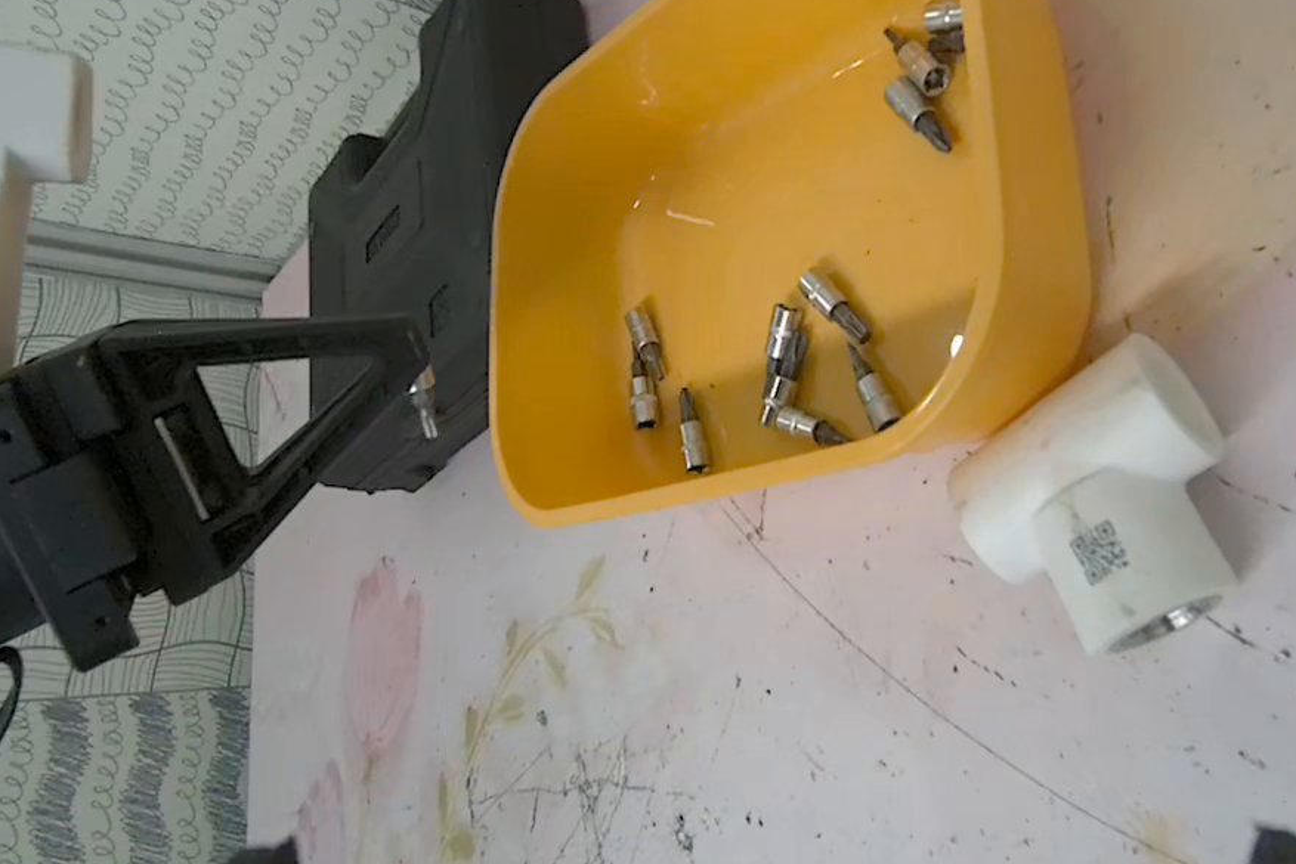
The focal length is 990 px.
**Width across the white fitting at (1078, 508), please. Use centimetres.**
5.8

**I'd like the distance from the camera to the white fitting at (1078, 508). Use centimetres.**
23.2

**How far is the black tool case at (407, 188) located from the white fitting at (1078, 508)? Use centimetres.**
37.7

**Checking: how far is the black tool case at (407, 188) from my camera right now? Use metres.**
0.496

